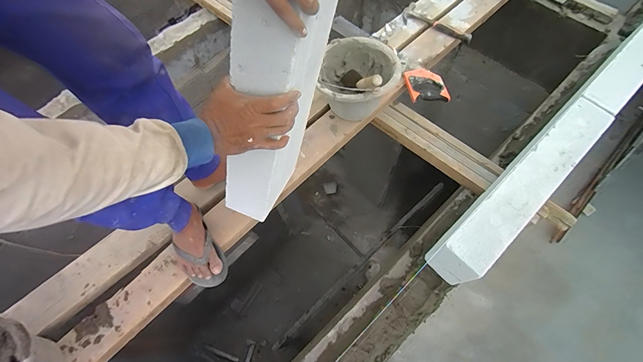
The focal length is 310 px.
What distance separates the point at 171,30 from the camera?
1334 mm

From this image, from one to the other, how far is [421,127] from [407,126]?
0.047m

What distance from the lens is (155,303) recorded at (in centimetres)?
79.1

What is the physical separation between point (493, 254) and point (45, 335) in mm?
1079

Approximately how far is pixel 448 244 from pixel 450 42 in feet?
2.605

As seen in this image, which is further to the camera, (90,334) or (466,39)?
(466,39)

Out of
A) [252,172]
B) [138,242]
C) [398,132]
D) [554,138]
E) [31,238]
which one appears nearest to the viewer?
[252,172]

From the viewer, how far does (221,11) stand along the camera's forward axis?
51.80 inches

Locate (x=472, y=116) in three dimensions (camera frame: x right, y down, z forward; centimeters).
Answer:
(95.3, -41.0, 192.8)

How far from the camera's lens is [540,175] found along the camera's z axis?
746 millimetres

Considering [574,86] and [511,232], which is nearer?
[511,232]

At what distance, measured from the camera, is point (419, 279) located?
0.845m

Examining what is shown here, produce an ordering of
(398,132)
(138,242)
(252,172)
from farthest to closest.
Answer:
(398,132) > (138,242) > (252,172)

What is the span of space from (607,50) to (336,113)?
1126 millimetres

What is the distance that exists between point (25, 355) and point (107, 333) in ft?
0.525

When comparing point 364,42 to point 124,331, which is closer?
point 124,331

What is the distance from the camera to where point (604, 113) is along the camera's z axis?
80.9 centimetres

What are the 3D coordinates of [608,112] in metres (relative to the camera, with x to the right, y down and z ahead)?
(0.759, -0.182, 0.807)

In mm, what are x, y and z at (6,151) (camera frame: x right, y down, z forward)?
(-258, -24, 250)

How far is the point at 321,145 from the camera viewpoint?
3.142ft

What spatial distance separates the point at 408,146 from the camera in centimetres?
103.8

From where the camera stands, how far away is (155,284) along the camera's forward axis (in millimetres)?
807

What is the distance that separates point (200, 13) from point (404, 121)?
41.10 inches
